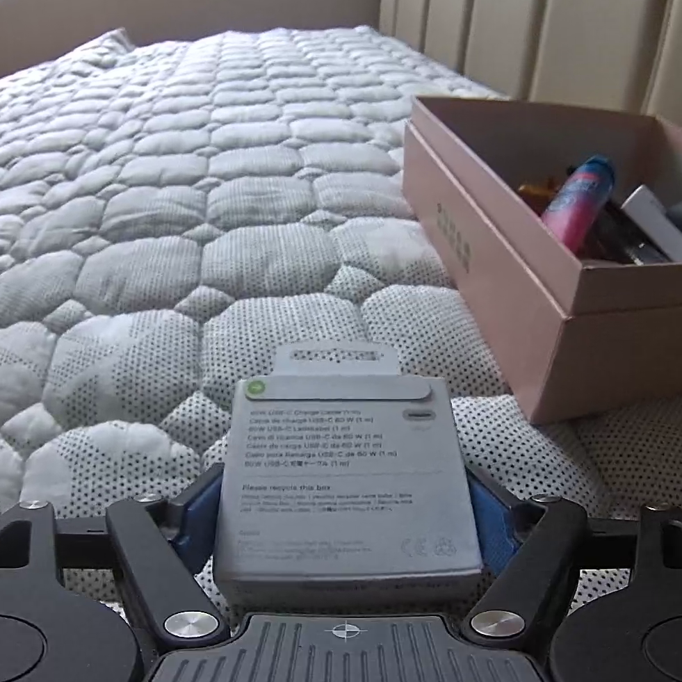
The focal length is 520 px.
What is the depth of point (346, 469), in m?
0.13
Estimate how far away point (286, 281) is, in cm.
24.5
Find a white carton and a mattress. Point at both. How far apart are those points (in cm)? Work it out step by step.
White carton: pixel (343, 505), depth ≈ 11.9 cm
Mattress: pixel (35, 298), depth ≈ 23.7 cm
Difference in the image plane ≈ 17.3 cm
Depth difference = 23.7 − 11.9 = 11.8 cm
Total distance = √(difference in the image plane² + depth difference²) = √(17.3² + 11.8²) = 20.9 cm
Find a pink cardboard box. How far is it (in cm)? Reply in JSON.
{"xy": [579, 336], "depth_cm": 15.5}
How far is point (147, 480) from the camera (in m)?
0.16
